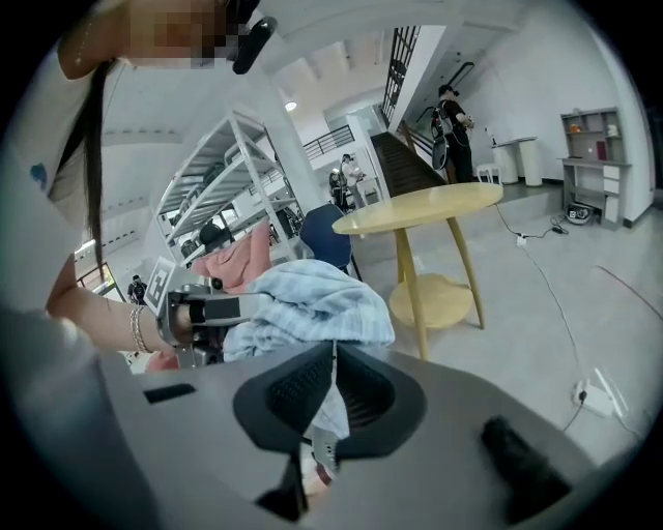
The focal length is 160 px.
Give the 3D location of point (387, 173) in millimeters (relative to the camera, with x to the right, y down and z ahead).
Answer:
(1078, -1887, 2803)

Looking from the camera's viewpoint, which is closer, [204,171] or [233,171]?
[233,171]

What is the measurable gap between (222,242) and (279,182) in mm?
6633

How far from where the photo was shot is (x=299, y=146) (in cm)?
134.3

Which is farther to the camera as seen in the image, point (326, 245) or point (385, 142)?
point (385, 142)

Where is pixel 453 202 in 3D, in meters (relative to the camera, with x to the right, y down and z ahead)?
(0.272, -0.147, 0.293)

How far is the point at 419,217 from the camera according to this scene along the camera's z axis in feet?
0.907

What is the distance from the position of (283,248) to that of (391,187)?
2689 mm

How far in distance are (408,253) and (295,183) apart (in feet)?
4.542

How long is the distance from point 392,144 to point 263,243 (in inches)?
242.27

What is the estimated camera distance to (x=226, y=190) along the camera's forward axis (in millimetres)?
1415

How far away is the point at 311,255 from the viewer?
1452mm

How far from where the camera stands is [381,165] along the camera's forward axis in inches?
108.85

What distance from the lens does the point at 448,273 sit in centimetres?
112.8

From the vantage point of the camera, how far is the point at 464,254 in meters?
0.503

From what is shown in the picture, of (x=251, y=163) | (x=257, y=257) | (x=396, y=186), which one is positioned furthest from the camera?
(x=396, y=186)

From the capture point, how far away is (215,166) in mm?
1132
